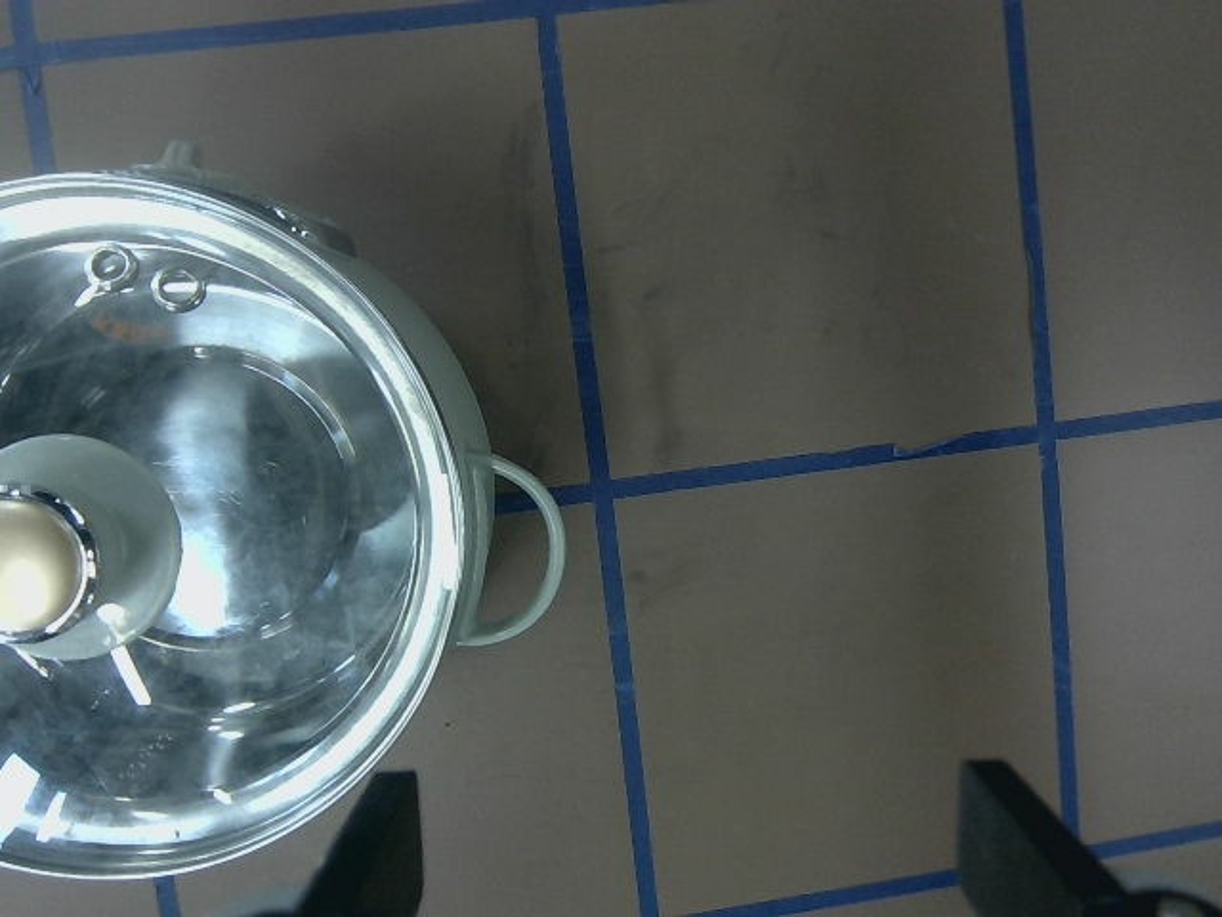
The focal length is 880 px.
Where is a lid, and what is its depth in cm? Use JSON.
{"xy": [289, 478], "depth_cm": 35.2}
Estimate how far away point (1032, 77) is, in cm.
44.7
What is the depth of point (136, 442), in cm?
34.5
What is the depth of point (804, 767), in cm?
46.8
